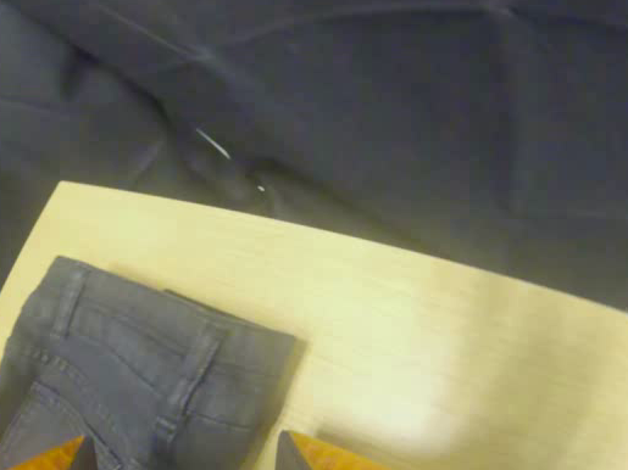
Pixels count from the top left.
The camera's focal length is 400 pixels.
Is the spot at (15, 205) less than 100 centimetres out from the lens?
Yep.

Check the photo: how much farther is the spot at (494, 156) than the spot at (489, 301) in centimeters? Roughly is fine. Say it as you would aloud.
Twenty-six centimetres.

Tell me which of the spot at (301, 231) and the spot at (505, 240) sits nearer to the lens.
The spot at (301, 231).

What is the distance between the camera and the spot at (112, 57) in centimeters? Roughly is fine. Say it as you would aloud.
Fifty centimetres.

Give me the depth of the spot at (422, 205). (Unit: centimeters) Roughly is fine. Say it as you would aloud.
Fifty-eight centimetres.

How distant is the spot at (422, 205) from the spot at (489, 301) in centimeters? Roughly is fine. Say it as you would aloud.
Forty-two centimetres.

